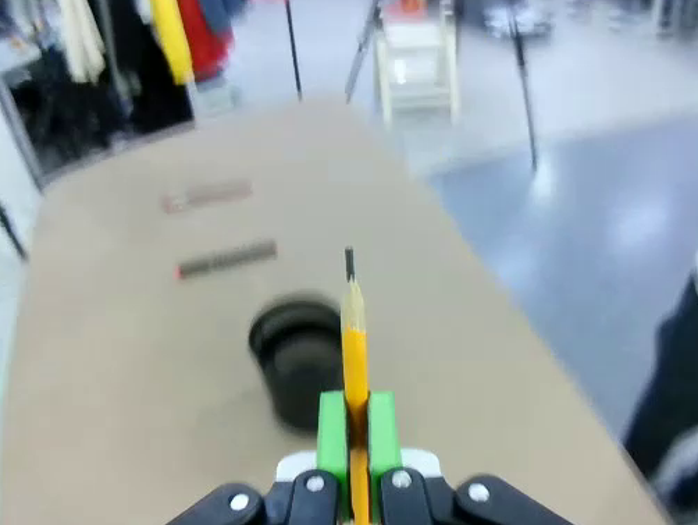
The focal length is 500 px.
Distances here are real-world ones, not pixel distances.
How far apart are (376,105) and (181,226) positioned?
2.371 m

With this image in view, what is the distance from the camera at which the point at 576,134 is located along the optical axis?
8.404 ft

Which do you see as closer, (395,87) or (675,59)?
(395,87)

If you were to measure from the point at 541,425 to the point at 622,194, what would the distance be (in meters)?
2.123

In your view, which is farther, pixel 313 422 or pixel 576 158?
pixel 576 158

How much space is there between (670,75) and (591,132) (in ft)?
5.027

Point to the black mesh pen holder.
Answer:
(295, 354)

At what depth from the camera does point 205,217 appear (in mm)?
702

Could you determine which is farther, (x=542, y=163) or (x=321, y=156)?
(x=542, y=163)

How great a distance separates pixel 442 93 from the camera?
9.073 ft

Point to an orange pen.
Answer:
[353,343]

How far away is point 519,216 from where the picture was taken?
82.64 inches

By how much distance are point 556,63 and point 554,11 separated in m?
1.529

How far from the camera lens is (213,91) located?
306.8 cm

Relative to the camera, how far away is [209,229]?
0.680 m

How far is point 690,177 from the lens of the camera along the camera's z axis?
2.226 meters

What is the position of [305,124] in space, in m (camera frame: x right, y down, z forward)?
(-0.078, -0.245, 0.872)

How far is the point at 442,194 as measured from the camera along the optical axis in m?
2.251

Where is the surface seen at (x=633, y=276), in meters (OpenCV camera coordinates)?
(1.130, 0.045, 1.788)
